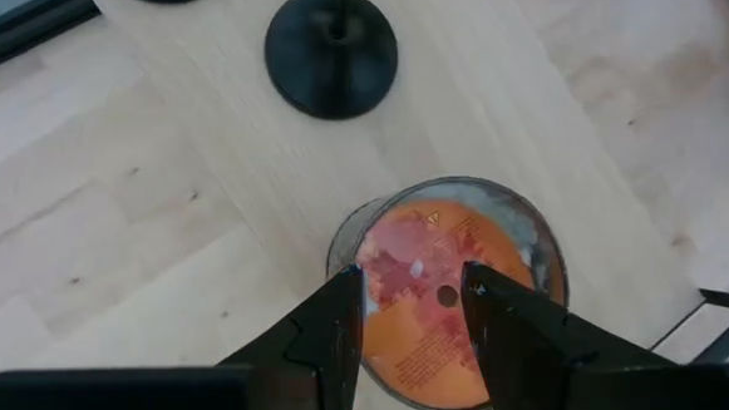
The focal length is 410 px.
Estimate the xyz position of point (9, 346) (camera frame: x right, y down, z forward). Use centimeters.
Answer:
(-27.8, 11.1, 32.0)

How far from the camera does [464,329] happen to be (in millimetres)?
128

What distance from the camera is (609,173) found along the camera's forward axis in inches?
9.43

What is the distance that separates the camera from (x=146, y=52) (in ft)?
0.67

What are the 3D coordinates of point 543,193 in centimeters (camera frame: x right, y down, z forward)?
(10.4, -0.6, 23.2)

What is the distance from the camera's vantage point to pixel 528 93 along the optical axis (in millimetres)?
235

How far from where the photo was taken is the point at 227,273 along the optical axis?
1.136 feet

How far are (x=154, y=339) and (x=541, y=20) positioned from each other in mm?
464

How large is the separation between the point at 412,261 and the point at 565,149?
0.510 feet

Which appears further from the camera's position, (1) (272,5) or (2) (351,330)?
(1) (272,5)

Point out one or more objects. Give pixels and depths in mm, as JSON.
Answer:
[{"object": "brownish jar", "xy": [444, 304], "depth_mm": 129}]

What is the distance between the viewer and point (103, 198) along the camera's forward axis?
334 millimetres

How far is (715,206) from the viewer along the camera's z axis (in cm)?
41.9

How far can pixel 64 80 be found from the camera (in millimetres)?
335

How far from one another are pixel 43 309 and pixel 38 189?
9.5cm

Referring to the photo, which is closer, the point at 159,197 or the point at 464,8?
the point at 464,8

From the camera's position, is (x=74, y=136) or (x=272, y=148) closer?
(x=272, y=148)

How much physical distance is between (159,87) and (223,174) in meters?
0.05
